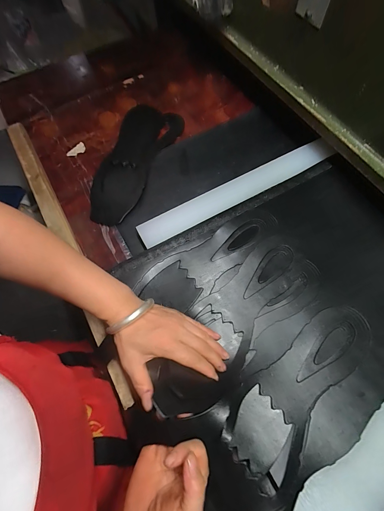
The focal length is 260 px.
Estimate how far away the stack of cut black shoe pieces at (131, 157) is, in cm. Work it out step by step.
Edge pixels: (162, 112), (92, 221)
True size: about 27.8 cm
Size in the image = sqrt((162 - 92)^2 + (221 - 112)^2) = 130 px
Distance from the camera = focal length * true size / size in the image = 260 * 27.8 / 130 = 55.6 cm
